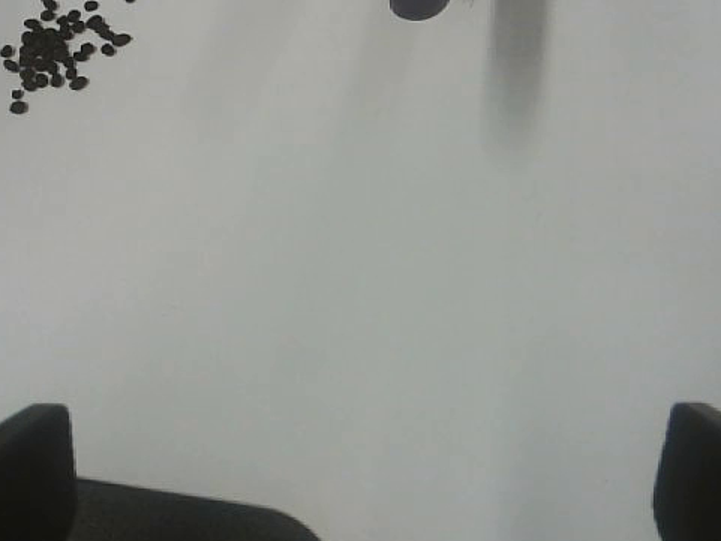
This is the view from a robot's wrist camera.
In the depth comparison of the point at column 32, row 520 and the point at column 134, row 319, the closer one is the point at column 32, row 520.
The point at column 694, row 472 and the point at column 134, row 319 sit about 34.8 cm from each other.
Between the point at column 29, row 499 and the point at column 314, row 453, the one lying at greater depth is the point at column 314, row 453.
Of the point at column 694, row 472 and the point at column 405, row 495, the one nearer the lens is the point at column 694, row 472.
